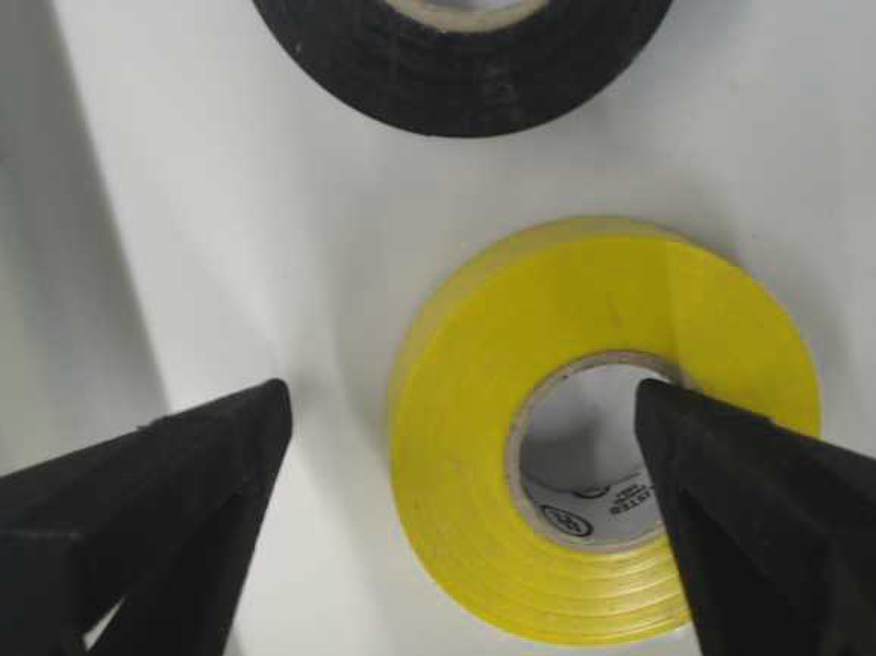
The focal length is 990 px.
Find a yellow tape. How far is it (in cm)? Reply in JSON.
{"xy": [456, 471], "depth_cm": 16.2}
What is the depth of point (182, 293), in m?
0.166
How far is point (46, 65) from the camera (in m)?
0.153
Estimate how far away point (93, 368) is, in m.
0.168
